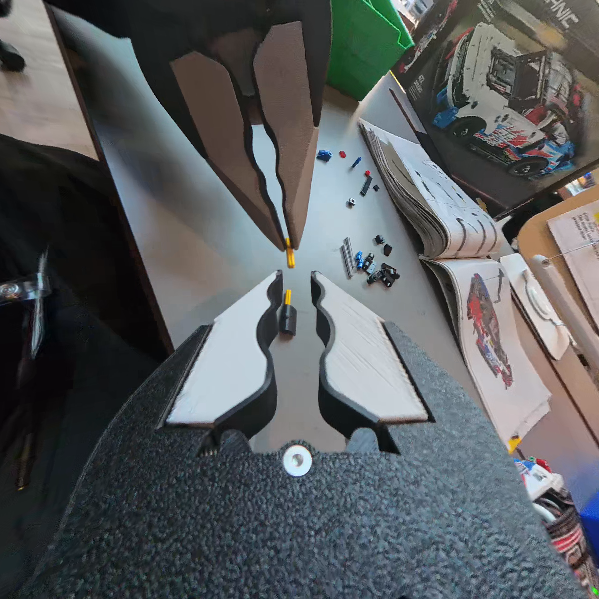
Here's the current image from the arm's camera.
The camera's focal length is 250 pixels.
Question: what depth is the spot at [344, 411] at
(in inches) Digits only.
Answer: 3

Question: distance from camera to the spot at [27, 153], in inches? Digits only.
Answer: 10

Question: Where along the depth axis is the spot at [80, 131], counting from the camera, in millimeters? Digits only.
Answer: 918

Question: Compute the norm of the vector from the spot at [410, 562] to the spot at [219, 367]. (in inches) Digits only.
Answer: 2

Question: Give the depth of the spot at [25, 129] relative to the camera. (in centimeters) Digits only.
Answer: 83

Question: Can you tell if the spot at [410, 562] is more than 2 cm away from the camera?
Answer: yep

